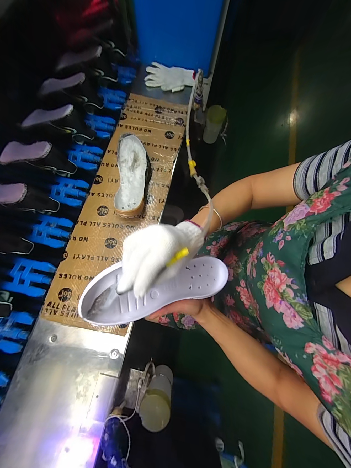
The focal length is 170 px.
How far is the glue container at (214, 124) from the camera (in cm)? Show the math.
Edges: (217, 104), (210, 144)
Physical size ≈ 17.7 cm
Size in the image = √((217 − 210)² + (144 − 104)²) = 41 px
Depth = focal length × physical size / size in the image = 170 × 17.7 / 41 = 73.4 cm
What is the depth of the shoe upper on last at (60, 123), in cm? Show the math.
Edges: (24, 119), (96, 136)
Physical size ≈ 24.6 cm
Size in the image = √((96 − 24)² + (136 − 119)²) = 74 px
Depth = focal length × physical size / size in the image = 170 × 24.6 / 74 = 56.5 cm
